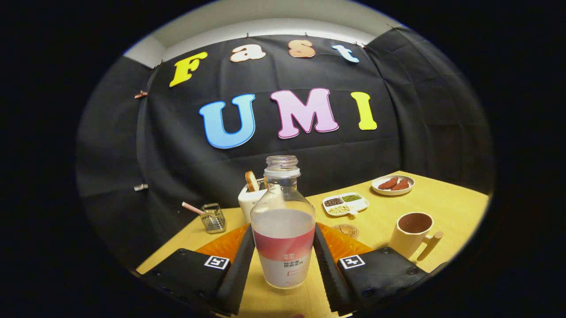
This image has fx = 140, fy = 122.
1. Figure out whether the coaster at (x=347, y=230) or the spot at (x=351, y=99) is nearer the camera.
The coaster at (x=347, y=230).
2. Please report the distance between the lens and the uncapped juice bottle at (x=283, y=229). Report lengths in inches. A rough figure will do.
Roughly 4 inches.
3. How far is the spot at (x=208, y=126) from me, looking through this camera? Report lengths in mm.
The camera is 645 millimetres from the spot at (x=208, y=126).
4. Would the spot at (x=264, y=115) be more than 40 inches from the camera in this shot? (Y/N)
N
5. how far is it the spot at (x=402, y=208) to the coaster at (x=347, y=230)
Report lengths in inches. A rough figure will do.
Roughly 9 inches.
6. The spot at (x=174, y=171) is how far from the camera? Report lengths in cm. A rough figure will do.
It's 62 centimetres away.
